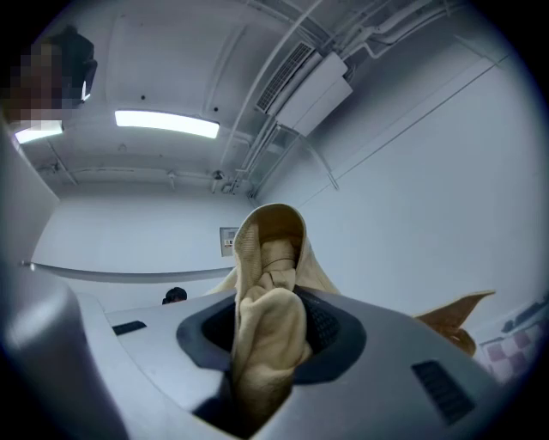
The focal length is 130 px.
Q: Quick one: depth of the spot at pixel (285, 168)? Answer in feet. A rough figure will do.
A: Approximately 7 ft.
Q: Distance from camera: which is greater, the spot at pixel (390, 181) or the spot at pixel (250, 147)?
A: The spot at pixel (250, 147) sits farther back.
Q: Give me the depth of the spot at pixel (192, 183). Answer in feet. A rough figure will do.
A: Its depth is about 7 ft.
Q: What's the distance from my viewpoint to the spot at pixel (228, 174)? Answer in feet. A rough figure will do.
A: Roughly 8 ft from the viewpoint.
Q: Between the spot at pixel (232, 192) and the spot at pixel (394, 201), what's closest to the camera?
A: The nearer one is the spot at pixel (394, 201).
Q: Calculate the distance from the spot at pixel (394, 201) to the spot at pixel (228, 174). Answer in feet. A rough figure will do.
A: That's roughly 8 ft.
Q: Measure the straight-line distance from the spot at pixel (285, 168) to the spot at pixel (192, 183). Answer in feet. A rough figure will do.
A: Roughly 6 ft.
Q: Could you work out the distance between the spot at pixel (232, 192) and the spot at pixel (390, 181)? Answer in feet. A rough figure will do.
A: It's about 9 ft.
